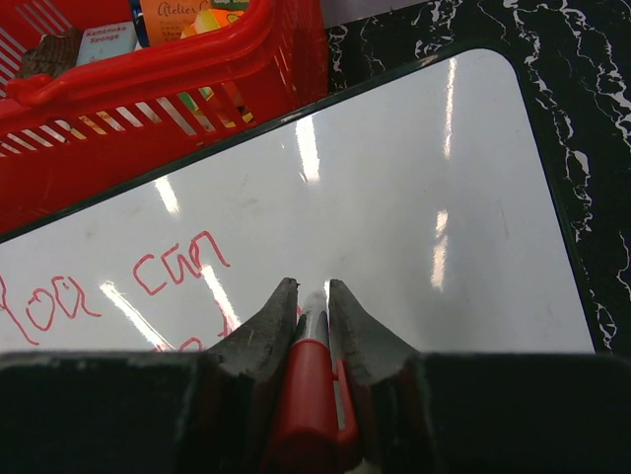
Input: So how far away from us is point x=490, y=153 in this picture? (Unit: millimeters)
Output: ~204 mm
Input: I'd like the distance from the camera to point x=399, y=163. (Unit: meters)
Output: ~0.210 m
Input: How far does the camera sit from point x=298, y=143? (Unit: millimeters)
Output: ~215 mm
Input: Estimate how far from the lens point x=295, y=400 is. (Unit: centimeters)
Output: ~7.4 cm
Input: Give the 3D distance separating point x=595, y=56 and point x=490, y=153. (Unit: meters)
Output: ~0.312 m
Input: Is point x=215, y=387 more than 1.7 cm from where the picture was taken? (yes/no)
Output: yes
